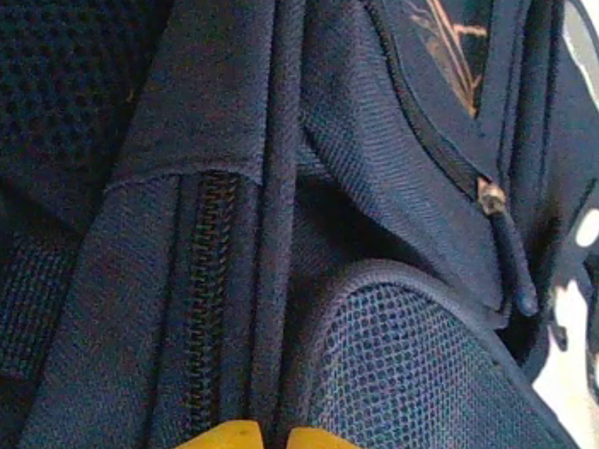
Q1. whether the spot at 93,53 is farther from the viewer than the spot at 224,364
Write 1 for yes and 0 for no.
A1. 1

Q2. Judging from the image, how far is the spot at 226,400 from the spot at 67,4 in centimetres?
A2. 9.6

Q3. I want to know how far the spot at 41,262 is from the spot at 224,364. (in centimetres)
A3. 5.8

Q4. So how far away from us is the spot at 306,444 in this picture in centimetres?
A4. 8.5

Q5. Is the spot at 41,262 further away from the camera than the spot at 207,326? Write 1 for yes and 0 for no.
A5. 1

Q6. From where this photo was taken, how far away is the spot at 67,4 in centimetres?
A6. 14.6

